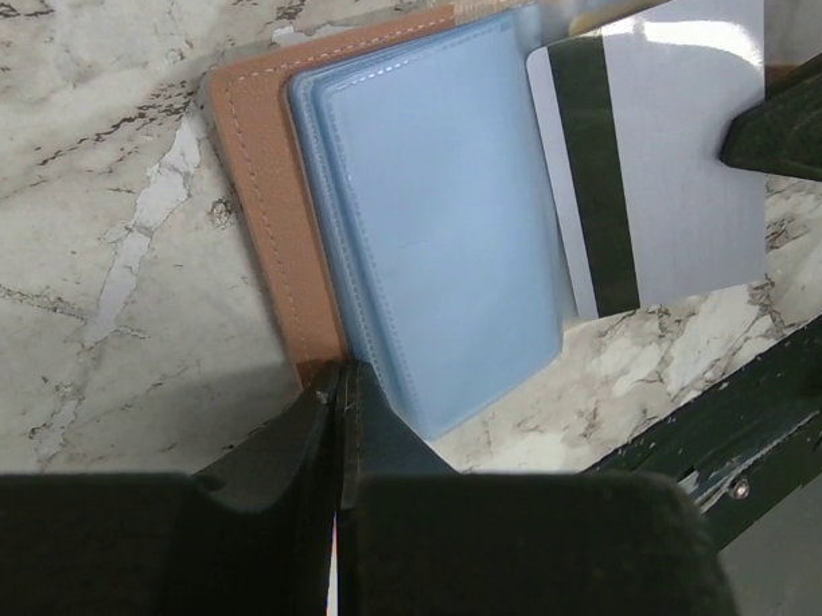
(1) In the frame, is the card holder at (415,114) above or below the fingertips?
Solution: above
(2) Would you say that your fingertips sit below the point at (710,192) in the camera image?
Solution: yes
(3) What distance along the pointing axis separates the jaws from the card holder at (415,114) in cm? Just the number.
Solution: 3.1
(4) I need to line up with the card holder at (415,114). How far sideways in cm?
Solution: 1.7 right
